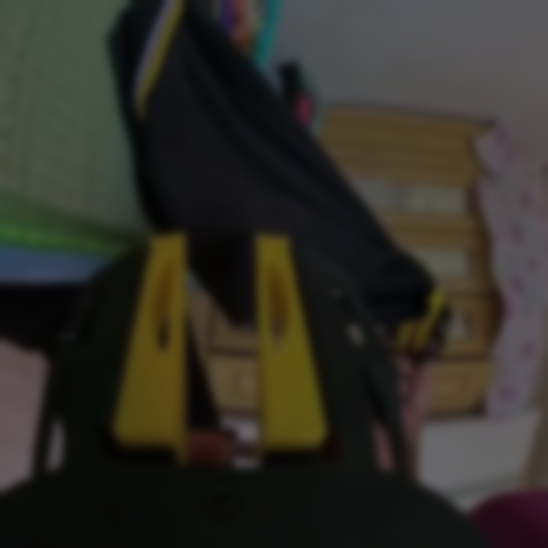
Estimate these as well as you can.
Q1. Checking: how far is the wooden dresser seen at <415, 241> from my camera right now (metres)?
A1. ~2.23 m.

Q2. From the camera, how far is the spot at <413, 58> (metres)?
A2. ~1.63 m.

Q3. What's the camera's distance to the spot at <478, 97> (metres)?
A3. ~1.91 m.

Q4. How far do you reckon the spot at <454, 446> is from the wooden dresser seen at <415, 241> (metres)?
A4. ~1.54 m.

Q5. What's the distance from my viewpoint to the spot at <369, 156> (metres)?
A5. ~2.20 m.

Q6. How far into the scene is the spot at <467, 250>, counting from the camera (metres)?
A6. ~2.22 m.

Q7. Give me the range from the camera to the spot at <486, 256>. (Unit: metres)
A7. ~2.20 m.

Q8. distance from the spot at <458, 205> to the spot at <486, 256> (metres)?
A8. ~0.42 m.

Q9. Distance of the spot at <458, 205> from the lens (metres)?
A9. ~2.23 m.

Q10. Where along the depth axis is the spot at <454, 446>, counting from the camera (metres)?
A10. ~2.12 m.

